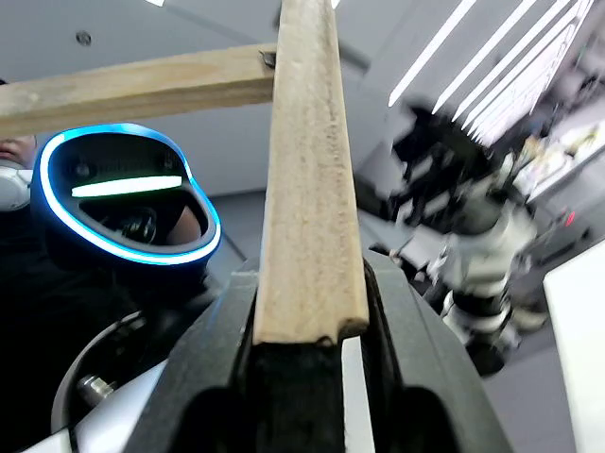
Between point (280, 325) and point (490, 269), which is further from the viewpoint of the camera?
point (490, 269)

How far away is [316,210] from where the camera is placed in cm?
7.3

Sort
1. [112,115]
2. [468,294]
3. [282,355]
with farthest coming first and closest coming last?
1. [468,294]
2. [112,115]
3. [282,355]

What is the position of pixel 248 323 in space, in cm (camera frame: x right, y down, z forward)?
(-1.4, 1.8, 6.1)

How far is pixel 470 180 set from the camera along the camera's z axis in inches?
9.79

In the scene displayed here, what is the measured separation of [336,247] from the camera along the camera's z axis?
0.07 metres

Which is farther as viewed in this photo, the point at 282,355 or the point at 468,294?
the point at 468,294

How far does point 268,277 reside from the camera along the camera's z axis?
6.4 centimetres

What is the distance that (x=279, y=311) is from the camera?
0.06 meters

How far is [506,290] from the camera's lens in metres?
0.34

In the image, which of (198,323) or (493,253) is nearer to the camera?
(198,323)

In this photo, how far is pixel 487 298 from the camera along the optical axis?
0.34 meters

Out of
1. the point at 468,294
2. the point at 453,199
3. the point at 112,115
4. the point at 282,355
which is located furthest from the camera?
the point at 468,294

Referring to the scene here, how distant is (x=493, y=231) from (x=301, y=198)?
0.29 metres

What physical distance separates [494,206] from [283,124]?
0.26 metres

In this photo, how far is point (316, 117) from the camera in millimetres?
91

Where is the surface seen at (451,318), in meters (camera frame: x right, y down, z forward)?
(0.180, 0.102, 0.375)

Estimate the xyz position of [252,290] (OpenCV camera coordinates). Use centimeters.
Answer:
(-1.4, 1.2, 6.7)

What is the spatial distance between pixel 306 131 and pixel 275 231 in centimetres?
3.6

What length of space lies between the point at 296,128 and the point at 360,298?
0.06 meters

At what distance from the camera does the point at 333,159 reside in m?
0.08
